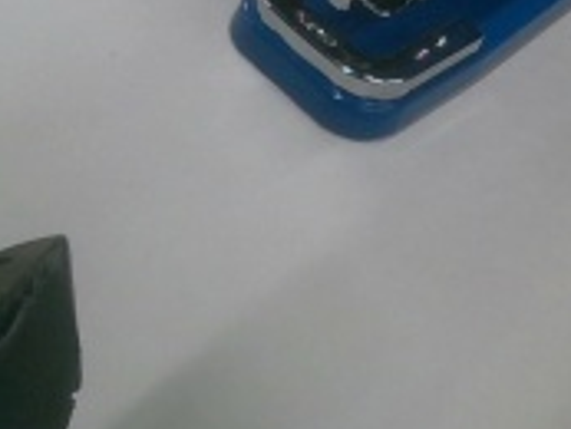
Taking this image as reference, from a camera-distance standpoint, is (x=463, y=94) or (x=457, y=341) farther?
(x=463, y=94)

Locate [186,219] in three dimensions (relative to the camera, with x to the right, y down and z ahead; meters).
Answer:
(-0.023, 0.001, 0.165)

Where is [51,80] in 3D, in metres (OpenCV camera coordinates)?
(-0.060, -0.034, 0.182)

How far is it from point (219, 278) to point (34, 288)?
0.08 meters

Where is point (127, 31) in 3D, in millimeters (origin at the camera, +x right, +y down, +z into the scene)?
(-44, -50, 197)

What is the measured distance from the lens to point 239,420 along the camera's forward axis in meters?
0.14

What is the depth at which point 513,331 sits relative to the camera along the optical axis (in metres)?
0.17

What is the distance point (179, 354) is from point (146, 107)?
0.07 m

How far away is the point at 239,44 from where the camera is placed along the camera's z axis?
0.658 ft

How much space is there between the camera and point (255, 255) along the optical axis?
163mm

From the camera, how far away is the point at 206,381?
144 mm

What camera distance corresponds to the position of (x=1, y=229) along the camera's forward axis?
0.15 m

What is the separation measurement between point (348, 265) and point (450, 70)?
68 mm

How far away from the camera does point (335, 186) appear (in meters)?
0.18

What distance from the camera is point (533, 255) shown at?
0.589 ft

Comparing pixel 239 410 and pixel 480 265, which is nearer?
pixel 239 410

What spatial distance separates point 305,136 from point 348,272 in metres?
0.04

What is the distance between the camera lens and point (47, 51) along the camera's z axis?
0.616 feet

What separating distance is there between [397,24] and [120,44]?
75 millimetres

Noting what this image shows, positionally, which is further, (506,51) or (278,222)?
(506,51)

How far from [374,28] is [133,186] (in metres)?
0.08

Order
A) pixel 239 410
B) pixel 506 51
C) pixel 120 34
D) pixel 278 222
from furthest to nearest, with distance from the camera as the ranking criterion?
1. pixel 506 51
2. pixel 120 34
3. pixel 278 222
4. pixel 239 410

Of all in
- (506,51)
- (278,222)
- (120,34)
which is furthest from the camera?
(506,51)
